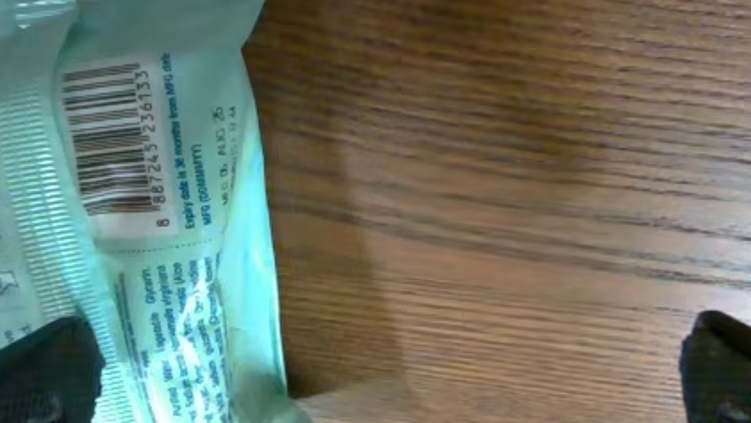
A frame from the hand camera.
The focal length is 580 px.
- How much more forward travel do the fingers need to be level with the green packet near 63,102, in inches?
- 0.7 in
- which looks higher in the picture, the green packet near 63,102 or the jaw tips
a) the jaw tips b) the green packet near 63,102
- b
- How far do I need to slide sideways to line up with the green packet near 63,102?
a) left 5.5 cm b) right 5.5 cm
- a
